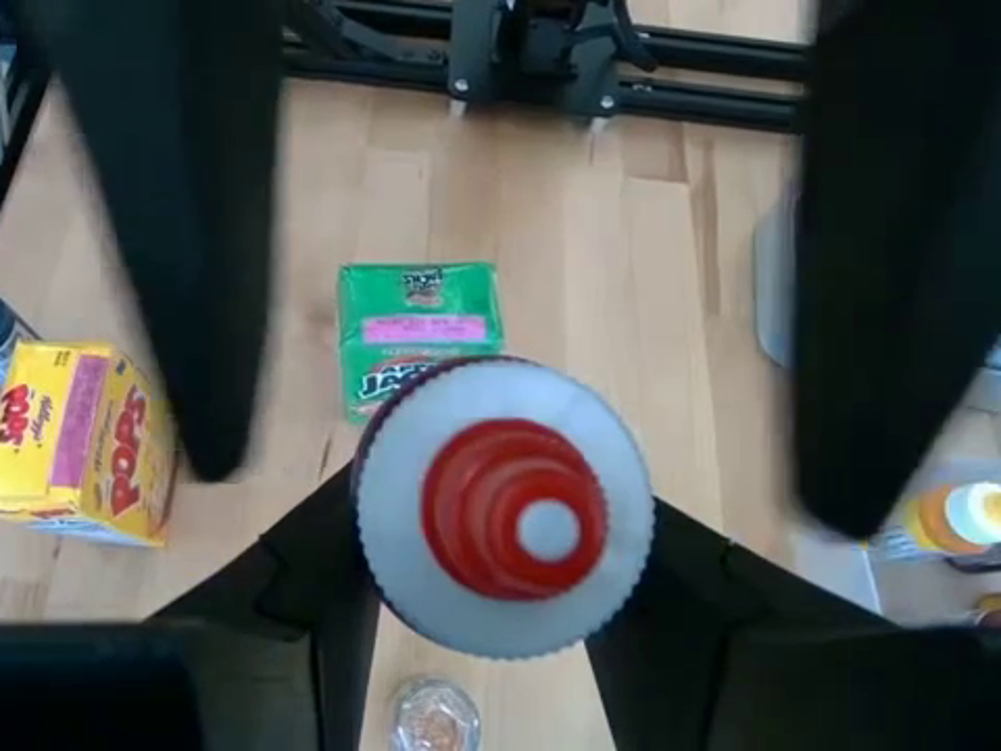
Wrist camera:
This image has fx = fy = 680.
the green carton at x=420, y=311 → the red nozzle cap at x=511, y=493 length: 10in
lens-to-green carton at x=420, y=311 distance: 12in
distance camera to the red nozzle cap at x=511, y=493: 2in
